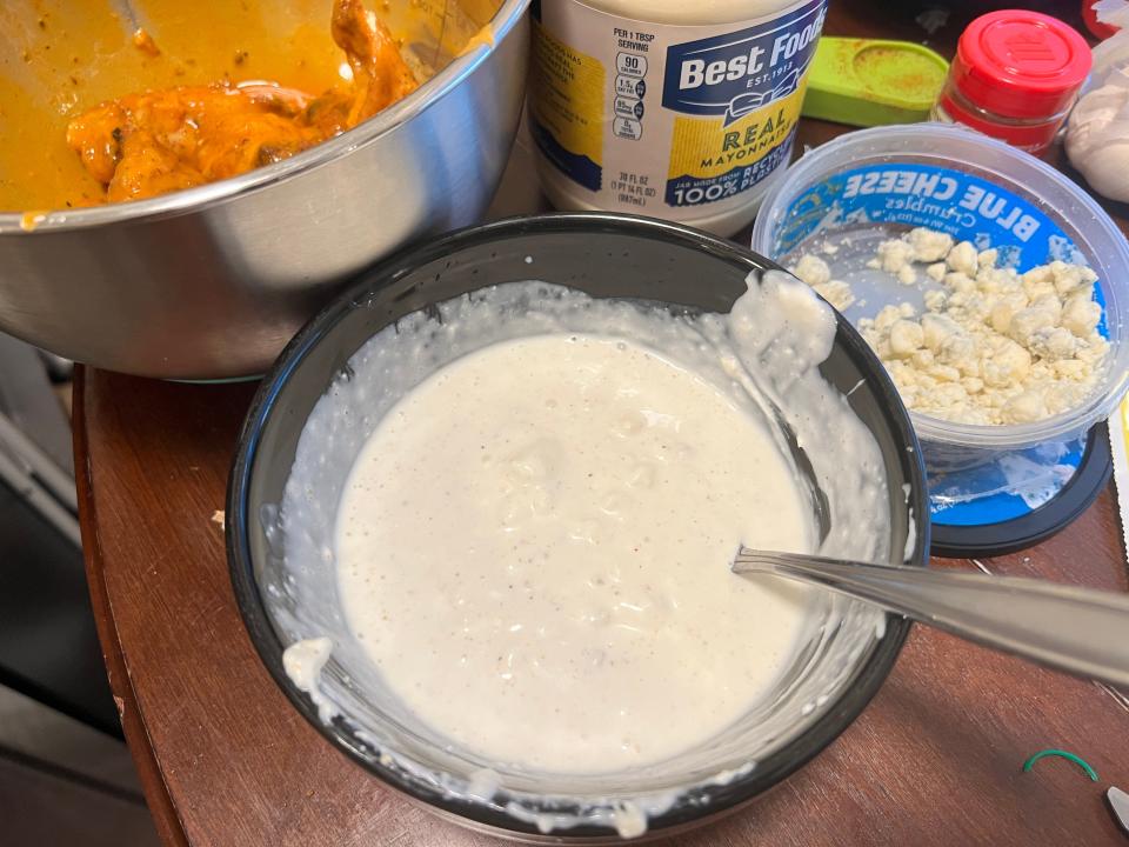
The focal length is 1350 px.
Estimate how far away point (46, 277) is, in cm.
35.1
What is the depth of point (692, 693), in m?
0.37
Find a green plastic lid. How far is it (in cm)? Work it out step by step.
Position in the image: (873, 81)
Endpoints: (808, 84), (943, 79)
Apparent span = sqrt((943 - 808)^2 + (84 - 79)^2) = 135 px
Real span ≈ 5.0 cm
Depth = focal length * real span / apparent span = 1350 * 5.0 / 135 = 50.0 cm
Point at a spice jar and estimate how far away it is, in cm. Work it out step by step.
Position in the image: (1015, 78)
Endpoints: (935, 119), (1082, 38)
Apparent span = sqrt((1082 - 935)^2 + (119 - 38)^2) = 168 px
Real span ≈ 5.7 cm
Depth = focal length * real span / apparent span = 1350 * 5.7 / 168 = 45.8 cm
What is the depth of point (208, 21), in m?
0.47
